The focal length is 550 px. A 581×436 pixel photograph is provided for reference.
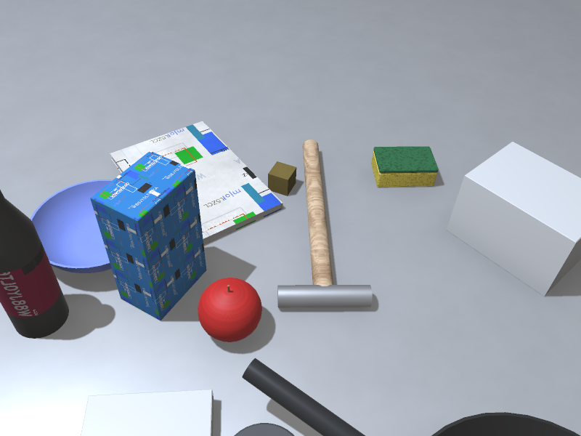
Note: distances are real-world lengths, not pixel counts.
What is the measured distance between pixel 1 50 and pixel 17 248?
0.708m

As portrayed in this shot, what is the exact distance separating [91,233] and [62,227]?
0.124 ft

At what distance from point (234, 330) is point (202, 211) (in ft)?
0.721

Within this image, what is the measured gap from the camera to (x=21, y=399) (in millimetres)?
565

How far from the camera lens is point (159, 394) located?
549mm

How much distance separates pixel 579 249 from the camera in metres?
0.666

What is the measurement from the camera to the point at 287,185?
782 millimetres

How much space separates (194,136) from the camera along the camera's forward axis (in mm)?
868

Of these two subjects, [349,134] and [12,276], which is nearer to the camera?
[12,276]

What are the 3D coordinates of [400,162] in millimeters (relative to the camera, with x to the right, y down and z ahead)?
(161, -82, 806)

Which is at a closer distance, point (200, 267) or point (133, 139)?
point (200, 267)

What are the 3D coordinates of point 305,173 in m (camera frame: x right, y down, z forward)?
(0.022, -0.066, 0.807)

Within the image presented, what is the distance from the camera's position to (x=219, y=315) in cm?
57.8

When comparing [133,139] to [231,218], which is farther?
[133,139]

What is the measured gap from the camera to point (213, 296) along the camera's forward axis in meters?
0.587

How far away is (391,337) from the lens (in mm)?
632

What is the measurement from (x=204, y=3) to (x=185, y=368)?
2.997ft
